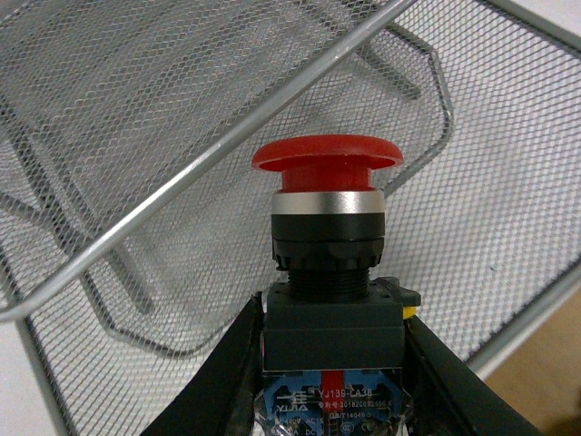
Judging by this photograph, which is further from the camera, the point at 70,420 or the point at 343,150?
the point at 70,420

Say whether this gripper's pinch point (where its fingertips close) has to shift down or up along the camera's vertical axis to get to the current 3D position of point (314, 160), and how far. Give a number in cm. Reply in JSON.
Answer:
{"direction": "up", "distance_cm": 3.5}

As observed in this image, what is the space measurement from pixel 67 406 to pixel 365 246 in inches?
5.05

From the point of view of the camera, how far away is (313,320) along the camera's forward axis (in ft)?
0.265

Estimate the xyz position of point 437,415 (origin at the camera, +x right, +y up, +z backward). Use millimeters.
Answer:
(29, -38, -70)

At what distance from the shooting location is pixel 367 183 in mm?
87

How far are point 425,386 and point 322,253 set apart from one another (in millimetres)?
35

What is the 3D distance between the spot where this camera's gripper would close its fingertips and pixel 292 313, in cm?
2.2

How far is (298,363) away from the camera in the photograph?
8.0 centimetres

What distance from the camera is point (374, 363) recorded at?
8.0 centimetres

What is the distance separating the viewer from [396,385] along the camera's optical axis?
0.081m

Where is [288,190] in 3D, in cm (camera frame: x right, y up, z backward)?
(0.0, 0.8, -8.6)

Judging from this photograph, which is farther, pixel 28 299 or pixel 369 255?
pixel 28 299

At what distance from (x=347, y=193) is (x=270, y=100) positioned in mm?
49

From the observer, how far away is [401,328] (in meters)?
0.082

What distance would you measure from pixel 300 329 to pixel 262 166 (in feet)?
0.130

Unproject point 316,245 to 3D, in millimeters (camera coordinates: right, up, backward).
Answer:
(6, -5, -81)

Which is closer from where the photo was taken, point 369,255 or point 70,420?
point 369,255

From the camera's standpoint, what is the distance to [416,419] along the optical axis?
7.9 cm

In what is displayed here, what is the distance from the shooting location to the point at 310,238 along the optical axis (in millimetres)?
81

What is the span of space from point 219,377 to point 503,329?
0.325 feet

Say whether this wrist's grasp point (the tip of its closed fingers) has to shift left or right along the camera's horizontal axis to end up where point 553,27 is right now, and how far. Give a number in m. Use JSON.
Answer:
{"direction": "right", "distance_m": 0.084}

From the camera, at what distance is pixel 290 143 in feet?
0.266

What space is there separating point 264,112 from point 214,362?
0.246ft

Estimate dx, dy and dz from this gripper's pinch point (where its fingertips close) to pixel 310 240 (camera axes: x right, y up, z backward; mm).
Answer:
(-4, 18, 20)
